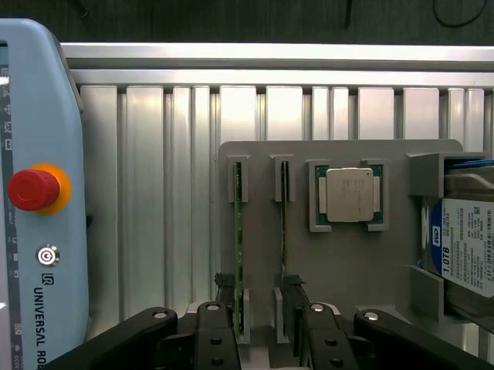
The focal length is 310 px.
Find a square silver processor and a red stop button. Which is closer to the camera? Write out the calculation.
Square silver processor: pixel (349, 185), depth ≈ 24.1 cm
Red stop button: pixel (33, 189), depth ≈ 20.2 cm
Depths: 20.2 < 24.1
Answer: red stop button
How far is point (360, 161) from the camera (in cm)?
25.5
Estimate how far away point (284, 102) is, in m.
0.26
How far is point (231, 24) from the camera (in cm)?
111.1
